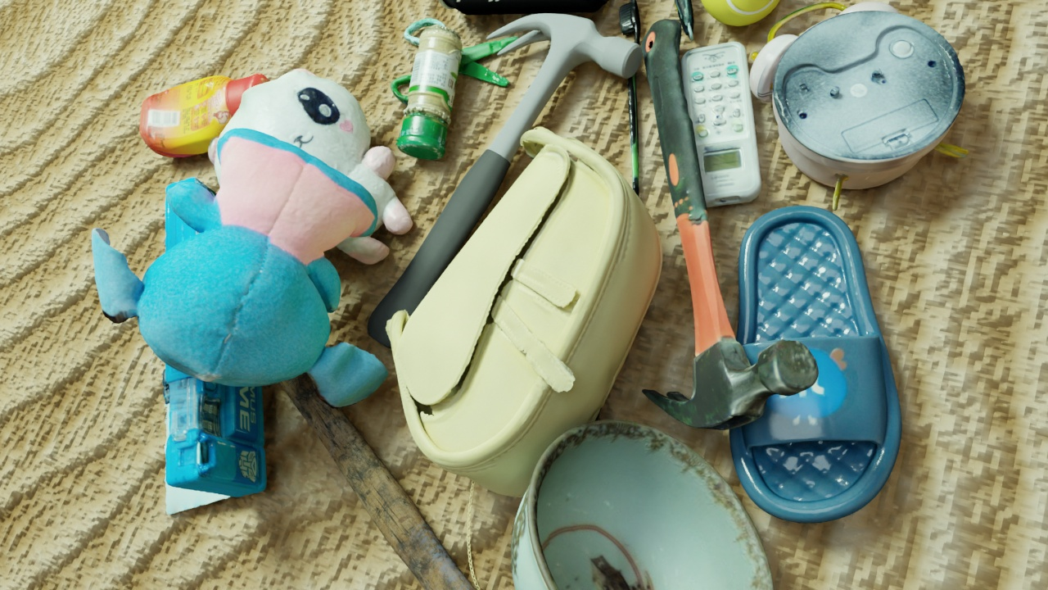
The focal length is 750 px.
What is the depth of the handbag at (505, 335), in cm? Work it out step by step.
Opposite edges: (626, 181), (426, 456)
Actual size ≈ 23.2 cm
Apparent size = √((626 - 426)² + (456 - 181)²) = 340 px
Depth = focal length × actual size / apparent size = 750 × 23.2 / 340 = 51.2 cm
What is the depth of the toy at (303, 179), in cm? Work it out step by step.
Opposite edges: (210, 159), (394, 159)
Actual size ≈ 15.6 cm
Apparent size = 394 - 210 = 184 px
Depth = focal length × actual size / apparent size = 750 × 15.6 / 184 = 63.6 cm
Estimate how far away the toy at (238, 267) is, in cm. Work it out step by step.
Opposite edges: (91, 237), (371, 237)
Actual size ≈ 20.1 cm
Apparent size = 371 - 91 = 280 px
Depth = focal length × actual size / apparent size = 750 × 20.1 / 280 = 53.8 cm
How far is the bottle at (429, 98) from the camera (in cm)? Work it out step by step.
Opposite edges: (435, 19), (425, 159)
Actual size ≈ 12.1 cm
Apparent size = √((435 - 425)² + (159 - 19)²) = 140 px
Depth = focal length × actual size / apparent size = 750 × 12.1 / 140 = 64.8 cm
